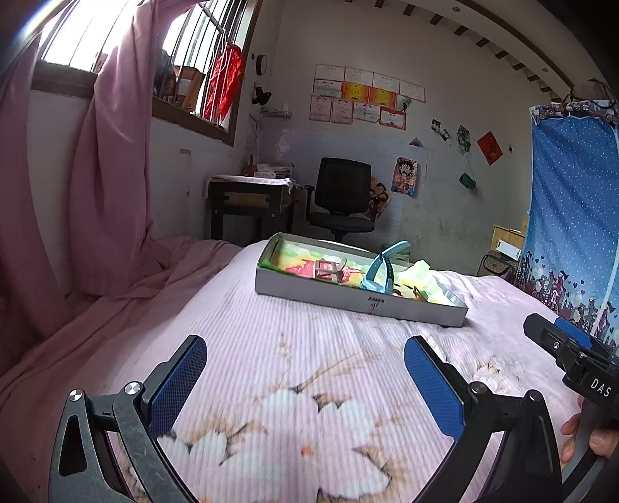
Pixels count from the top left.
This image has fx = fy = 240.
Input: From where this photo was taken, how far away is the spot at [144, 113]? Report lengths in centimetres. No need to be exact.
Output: around 40 cm
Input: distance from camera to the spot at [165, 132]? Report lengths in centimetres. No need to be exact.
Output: around 64 cm
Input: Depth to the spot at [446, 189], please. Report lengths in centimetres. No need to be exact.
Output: around 209 cm
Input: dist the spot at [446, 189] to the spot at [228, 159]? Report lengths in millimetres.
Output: around 2124 mm
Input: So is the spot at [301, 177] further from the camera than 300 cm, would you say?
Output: no
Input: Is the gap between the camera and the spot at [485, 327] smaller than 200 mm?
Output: no
